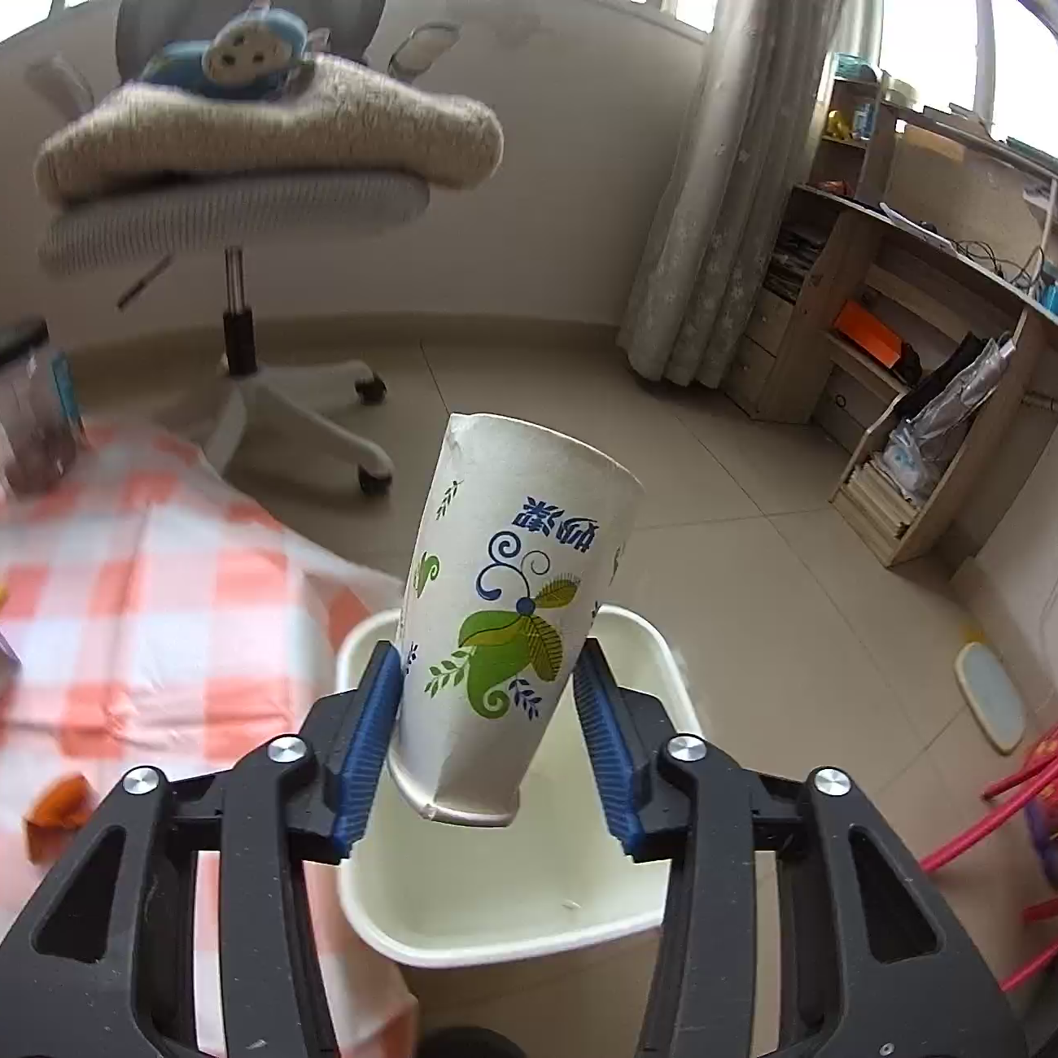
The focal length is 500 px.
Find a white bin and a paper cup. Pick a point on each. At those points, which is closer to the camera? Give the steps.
White bin: pixel (433, 894), depth ≈ 31.5 cm
Paper cup: pixel (528, 516), depth ≈ 9.3 cm
Compare the depths: 9.3 < 31.5
Closer: paper cup
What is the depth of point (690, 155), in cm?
88.4
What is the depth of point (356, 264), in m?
1.11
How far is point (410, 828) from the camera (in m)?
0.34
